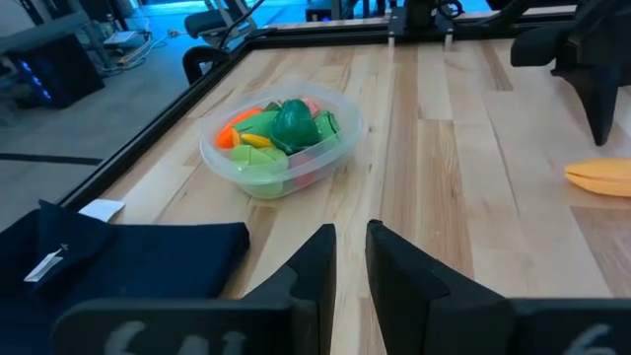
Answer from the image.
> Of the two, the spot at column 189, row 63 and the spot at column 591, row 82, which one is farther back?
The spot at column 189, row 63.
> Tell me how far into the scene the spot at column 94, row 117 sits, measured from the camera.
Approximately 2.54 m.
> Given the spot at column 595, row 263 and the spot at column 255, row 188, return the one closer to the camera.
The spot at column 595, row 263.
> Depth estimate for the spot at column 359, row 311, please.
Approximately 0.23 m.
